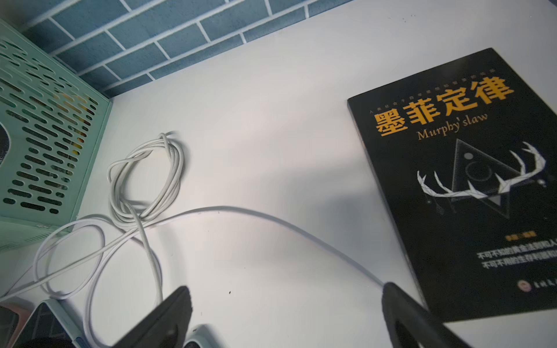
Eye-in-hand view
Query: Which way to the black book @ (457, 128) from the tool tip, left or right?
Result: right
Query: Along the approach vector, what's the offset from the TCP to the black book? Round it.
Result: 0.13 m
Query: vertical distance from gripper axis to the black book (end-effector frame)? Round it.
Result: up: 0.04 m
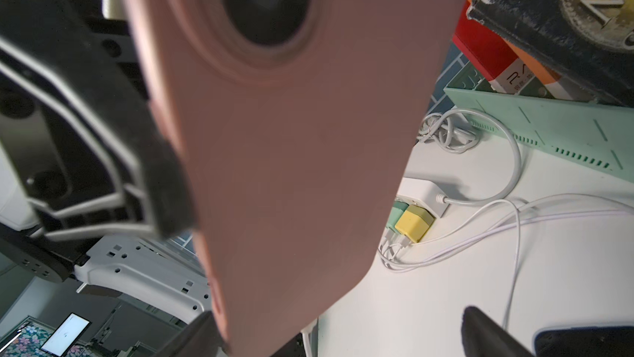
Query: Which way to the white power strip from the tool tip, left or right?
Result: right
Query: Along the approach vector, what's the offset from the TCP to the white power strip? Round it.
Result: 0.25 m
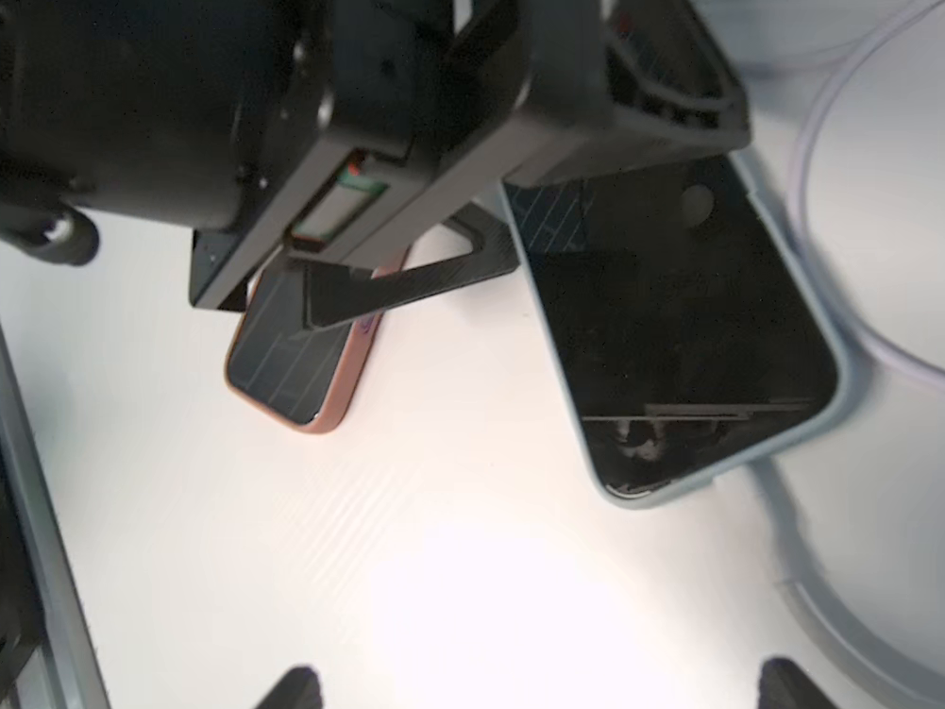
Query: Which way to the phone @ (687, 325) from the tool tip, left or right?
Result: right
Query: Along the approach vector, what's the offset from the TCP to the phone @ (687, 325)? Round it.
Result: 0.10 m
